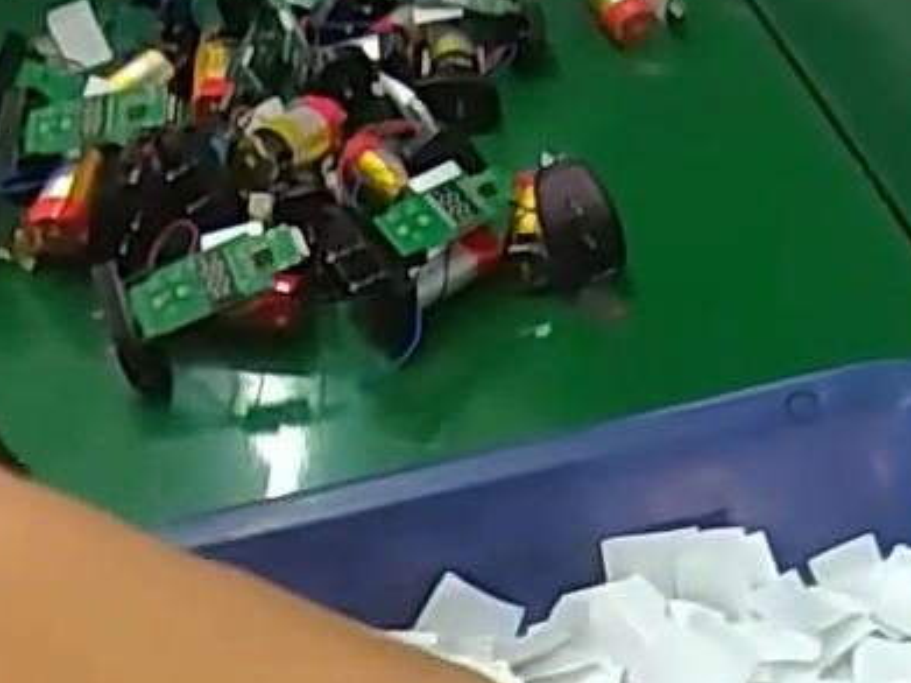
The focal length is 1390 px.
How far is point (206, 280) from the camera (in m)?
0.340
